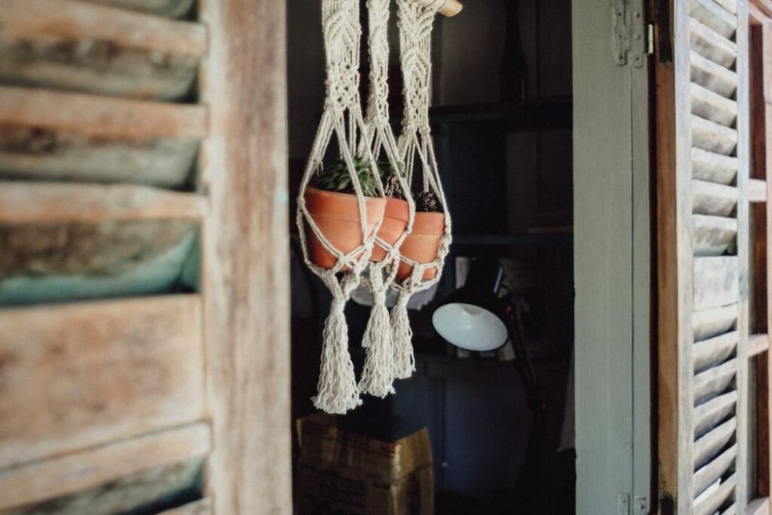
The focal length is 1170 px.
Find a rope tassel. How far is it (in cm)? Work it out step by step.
Position in the image: (378, 341)
Opposite edges: (378, 265), (378, 395)
Apparent size = 395 - 265 = 130 px
True size ≈ 19.6 cm
Distance from the camera = focal length * true size / apparent size = 1170 * 19.6 / 130 = 176.4 cm
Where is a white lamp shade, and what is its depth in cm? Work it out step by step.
Position in the image: (470, 326)
Opposite edges: (432, 315), (508, 338)
Apparent size = sqrt((508 - 432)^2 + (338 - 315)^2) = 79 px
True size ≈ 15.6 cm
Distance from the camera = focal length * true size / apparent size = 1170 * 15.6 / 79 = 231.0 cm
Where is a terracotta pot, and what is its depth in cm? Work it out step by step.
Position in the image: (338, 222)
Opposite edges: (308, 252), (372, 197)
Apparent size = sqrt((372 - 308)^2 + (252 - 197)^2) = 84 px
True size ≈ 11.9 cm
Distance from the camera = focal length * true size / apparent size = 1170 * 11.9 / 84 = 165.8 cm
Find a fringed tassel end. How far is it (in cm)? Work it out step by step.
Position in the image: (336, 366)
Opposite edges: (335, 299), (336, 414)
Apparent size = sqrt((336 - 335)^2 + (414 - 299)^2) = 115 px
True size ≈ 16.5 cm
Distance from the camera = focal length * true size / apparent size = 1170 * 16.5 / 115 = 167.9 cm
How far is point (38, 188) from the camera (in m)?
1.15
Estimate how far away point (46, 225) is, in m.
1.16
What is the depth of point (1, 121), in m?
1.13
